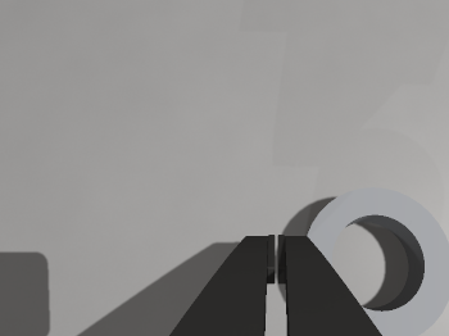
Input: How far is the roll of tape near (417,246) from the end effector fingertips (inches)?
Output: 2.0 inches
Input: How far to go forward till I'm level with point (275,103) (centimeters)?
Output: 5.5 centimeters
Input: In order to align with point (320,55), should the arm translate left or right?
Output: right
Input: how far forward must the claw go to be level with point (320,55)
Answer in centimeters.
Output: 6.9 centimeters
